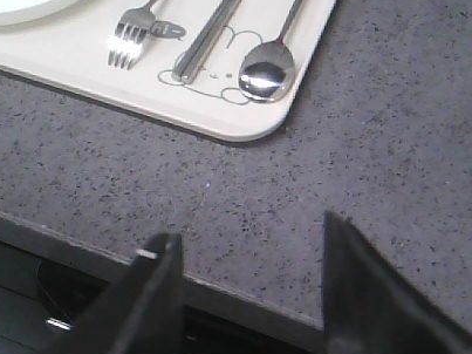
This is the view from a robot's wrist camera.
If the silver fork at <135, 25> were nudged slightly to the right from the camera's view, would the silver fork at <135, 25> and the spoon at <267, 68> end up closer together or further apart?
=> Closer together.
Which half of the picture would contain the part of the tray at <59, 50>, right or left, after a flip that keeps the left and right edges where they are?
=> Left.
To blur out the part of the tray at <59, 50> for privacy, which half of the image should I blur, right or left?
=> Left.
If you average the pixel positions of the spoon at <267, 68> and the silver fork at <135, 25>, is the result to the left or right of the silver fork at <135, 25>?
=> Right.
